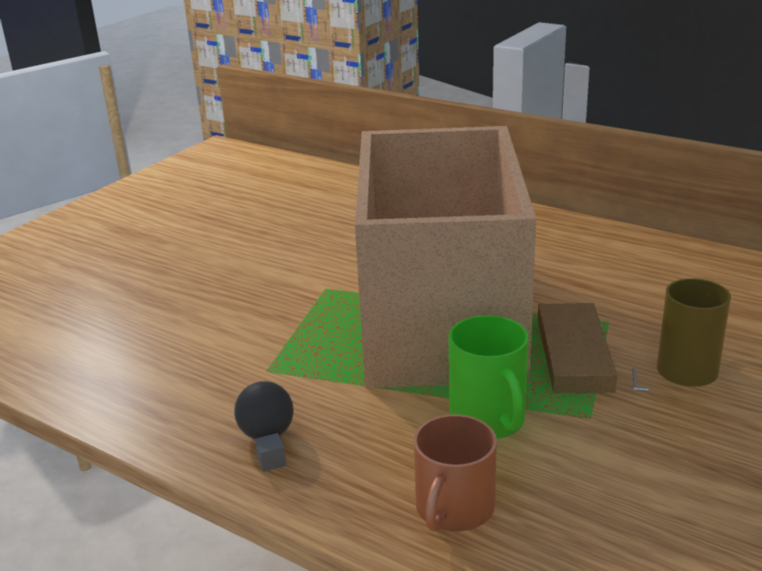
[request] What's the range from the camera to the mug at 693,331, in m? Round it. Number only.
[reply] 1.1
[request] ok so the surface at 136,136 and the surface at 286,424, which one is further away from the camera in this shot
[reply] surface at 136,136
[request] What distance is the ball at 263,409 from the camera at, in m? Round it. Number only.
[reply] 1.0
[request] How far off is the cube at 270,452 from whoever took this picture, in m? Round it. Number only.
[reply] 1.0
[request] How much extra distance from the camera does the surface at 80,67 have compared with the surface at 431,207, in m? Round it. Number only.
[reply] 0.9
